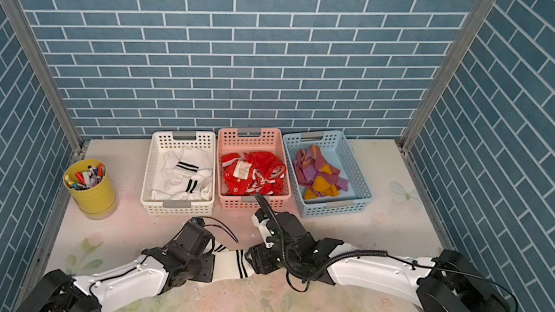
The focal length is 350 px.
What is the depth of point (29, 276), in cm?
96.9
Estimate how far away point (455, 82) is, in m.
1.019
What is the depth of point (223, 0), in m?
0.879
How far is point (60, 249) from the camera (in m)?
0.983
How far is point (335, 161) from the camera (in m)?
1.187
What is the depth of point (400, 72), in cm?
105.4
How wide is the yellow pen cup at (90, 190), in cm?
10.7
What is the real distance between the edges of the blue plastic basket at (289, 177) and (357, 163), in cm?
23.9
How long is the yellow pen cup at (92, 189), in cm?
18.2
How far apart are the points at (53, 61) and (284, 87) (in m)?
0.696
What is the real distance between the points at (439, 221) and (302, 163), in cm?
47.8
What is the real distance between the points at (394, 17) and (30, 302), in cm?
102.6
